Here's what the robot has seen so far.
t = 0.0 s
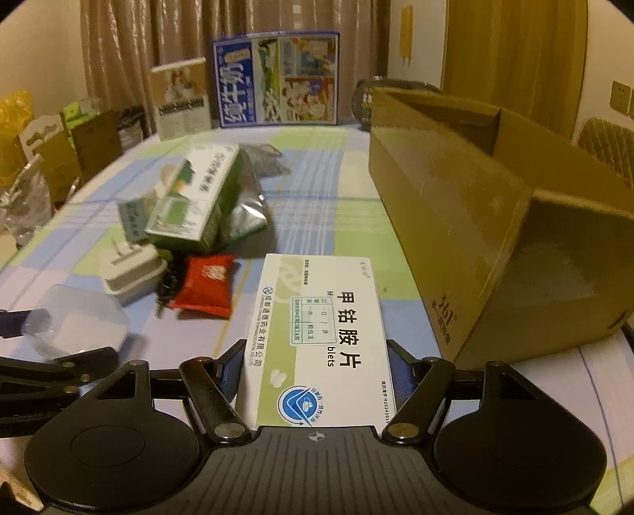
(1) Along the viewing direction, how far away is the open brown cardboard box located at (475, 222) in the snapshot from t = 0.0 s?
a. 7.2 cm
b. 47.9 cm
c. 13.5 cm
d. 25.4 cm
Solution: c
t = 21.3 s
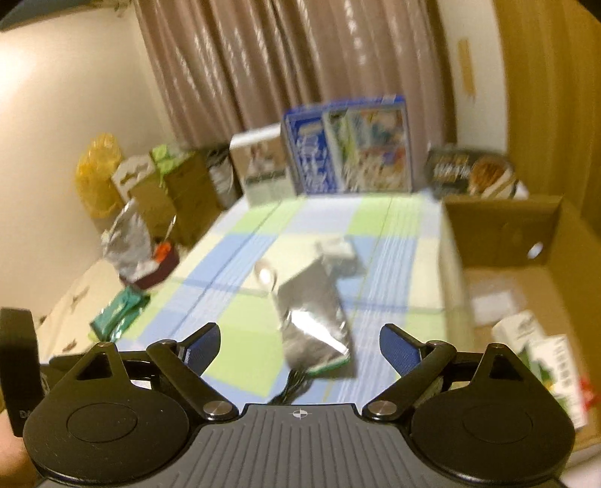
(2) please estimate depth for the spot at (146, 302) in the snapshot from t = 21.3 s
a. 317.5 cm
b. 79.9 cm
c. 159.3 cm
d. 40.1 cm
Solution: b
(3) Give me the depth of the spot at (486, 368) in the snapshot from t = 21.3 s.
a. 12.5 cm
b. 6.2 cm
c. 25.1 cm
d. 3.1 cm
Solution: b
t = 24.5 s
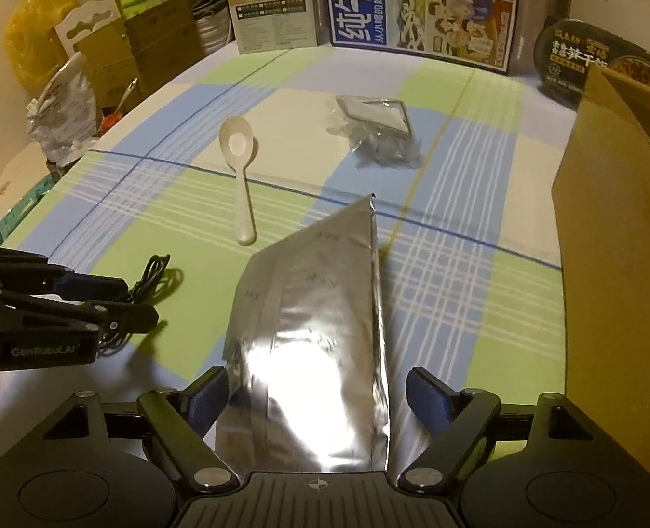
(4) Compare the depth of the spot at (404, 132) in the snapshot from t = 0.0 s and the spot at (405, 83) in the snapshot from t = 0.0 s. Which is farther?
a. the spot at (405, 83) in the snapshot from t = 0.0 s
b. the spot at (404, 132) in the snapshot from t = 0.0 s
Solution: a
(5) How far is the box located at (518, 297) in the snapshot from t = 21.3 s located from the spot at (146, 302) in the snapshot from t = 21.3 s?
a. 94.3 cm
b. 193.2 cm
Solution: a
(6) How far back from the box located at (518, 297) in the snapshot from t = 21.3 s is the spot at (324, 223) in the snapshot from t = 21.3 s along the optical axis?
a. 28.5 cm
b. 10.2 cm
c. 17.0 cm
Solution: a
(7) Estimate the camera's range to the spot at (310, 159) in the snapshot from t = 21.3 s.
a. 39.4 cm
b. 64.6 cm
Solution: b
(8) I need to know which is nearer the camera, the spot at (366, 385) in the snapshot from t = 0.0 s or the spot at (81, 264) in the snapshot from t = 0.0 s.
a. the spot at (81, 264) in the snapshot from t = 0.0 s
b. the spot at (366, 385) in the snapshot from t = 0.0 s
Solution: b
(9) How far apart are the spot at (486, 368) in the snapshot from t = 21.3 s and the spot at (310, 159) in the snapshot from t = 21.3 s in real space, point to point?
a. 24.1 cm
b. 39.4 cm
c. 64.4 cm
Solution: c
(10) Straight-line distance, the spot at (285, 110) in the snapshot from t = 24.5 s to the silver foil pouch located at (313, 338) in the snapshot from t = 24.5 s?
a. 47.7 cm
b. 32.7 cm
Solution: b
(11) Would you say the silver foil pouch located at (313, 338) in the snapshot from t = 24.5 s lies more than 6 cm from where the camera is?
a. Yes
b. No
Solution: a
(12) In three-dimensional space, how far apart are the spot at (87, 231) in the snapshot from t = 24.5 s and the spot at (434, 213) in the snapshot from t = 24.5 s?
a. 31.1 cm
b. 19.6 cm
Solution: a
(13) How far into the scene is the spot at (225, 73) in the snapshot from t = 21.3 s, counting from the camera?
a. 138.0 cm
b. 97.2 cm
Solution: a
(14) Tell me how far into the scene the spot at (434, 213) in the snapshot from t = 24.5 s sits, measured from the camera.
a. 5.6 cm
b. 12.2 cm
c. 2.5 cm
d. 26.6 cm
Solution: d
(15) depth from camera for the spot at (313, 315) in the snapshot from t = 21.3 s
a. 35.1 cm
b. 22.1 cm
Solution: a
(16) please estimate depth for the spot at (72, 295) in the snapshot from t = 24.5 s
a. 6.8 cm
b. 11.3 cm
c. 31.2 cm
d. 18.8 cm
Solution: d
